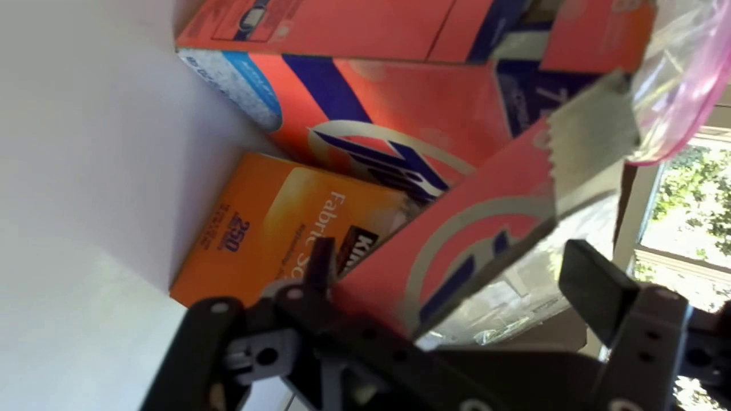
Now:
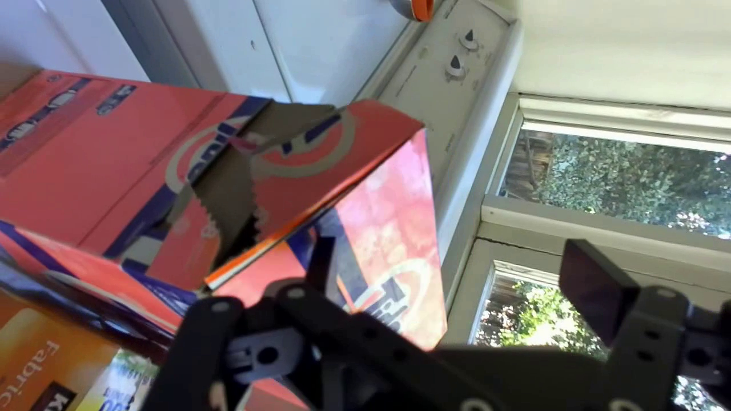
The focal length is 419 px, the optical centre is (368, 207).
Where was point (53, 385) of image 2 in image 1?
[354, 229]
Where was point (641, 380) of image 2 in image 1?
on the gripper
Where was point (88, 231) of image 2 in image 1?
[431, 44]
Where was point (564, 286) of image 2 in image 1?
on the gripper
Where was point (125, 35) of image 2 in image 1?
out of view
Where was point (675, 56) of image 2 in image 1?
out of view
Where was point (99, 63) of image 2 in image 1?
out of view
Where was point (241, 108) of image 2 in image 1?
out of view
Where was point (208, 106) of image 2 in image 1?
out of view
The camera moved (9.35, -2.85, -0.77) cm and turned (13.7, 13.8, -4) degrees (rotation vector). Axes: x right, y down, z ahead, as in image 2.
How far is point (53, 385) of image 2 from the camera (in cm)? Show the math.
Match in image 1: (354, 229)
Lens distortion: small
Corrected for the turn = (354, 229) rotated by (-13.7, -13.8, 4) degrees = (241, 331)
Disparity in x = 241 - 53 = 188 px
Pixels from centre = 241 - 368 = -127 px
Depth = (focal length × move right - pixels from centre × move ahead) / disparity = (419 × 9.35 - (-127) × (-0.77)) / 188 = (3917.65 - 97.79) / 188 = 3819.86 / 188 = 20.3 cm
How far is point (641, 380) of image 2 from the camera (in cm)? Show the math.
Match in image 1: it moves with the camera, so can't triangulate
Depth by eye ≈ 7.5 cm
